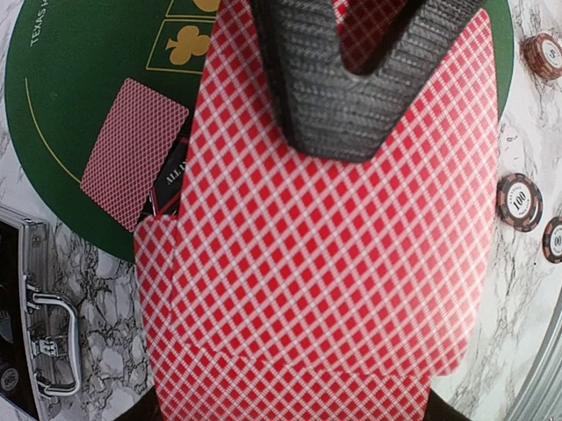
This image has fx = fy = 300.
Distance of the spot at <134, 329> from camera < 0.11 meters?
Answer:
Nope.
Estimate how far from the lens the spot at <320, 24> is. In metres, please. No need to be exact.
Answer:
Somewhere near 0.04 meters.
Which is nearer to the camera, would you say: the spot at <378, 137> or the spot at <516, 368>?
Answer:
It's the spot at <378, 137>.
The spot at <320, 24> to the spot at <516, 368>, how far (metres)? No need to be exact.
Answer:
Somewhere around 0.30 meters.
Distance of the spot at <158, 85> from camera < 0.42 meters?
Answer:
Yep.
